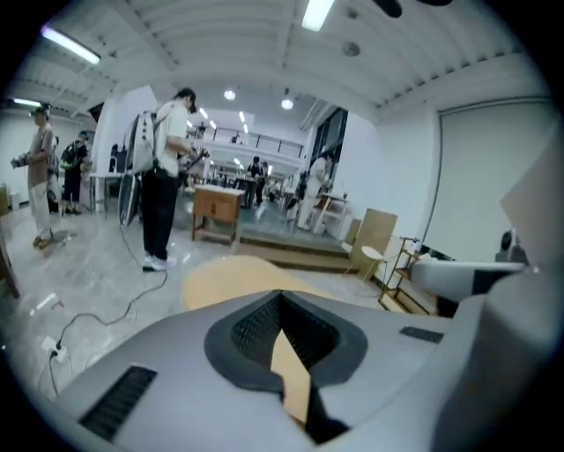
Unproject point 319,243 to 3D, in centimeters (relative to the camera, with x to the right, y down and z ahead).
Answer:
(66.9, 29.5, 222.7)

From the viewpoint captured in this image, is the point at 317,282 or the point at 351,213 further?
the point at 351,213

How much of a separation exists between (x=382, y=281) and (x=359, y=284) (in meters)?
0.342

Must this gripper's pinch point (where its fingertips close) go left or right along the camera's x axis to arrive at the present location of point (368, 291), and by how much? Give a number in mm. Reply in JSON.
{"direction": "right", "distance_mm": 1105}

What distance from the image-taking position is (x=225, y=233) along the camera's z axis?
6.388 feet

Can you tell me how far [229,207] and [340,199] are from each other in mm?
1811

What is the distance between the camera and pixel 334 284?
4.785ft

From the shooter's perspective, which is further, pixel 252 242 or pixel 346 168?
pixel 346 168

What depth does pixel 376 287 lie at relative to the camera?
1.515 meters

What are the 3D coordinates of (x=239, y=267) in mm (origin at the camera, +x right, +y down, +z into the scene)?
(-221, 221, 685)

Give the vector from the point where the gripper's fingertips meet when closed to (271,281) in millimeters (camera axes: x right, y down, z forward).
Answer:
(-50, 221, 525)

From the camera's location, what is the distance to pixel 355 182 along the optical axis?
2445 millimetres

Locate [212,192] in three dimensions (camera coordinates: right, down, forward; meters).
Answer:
(-0.852, -0.429, 1.556)

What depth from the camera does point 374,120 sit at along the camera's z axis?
1782 millimetres

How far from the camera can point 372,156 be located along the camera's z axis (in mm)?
1999

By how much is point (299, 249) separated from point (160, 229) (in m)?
1.692

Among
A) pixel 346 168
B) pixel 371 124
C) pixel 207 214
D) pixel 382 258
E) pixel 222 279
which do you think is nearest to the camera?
pixel 222 279

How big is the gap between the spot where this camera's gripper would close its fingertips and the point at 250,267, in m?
0.642

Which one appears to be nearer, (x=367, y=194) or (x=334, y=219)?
(x=367, y=194)

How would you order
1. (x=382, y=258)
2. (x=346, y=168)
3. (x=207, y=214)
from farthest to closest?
1. (x=346, y=168)
2. (x=207, y=214)
3. (x=382, y=258)

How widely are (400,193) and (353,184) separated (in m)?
1.150

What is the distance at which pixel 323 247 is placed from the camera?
2.095m

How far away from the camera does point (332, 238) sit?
2.417m

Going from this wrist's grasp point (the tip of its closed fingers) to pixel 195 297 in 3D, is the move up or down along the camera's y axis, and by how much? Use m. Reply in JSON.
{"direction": "down", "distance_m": 0.214}

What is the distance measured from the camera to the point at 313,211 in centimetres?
288.1

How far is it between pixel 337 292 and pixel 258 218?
1.944 meters

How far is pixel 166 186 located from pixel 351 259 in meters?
2.616
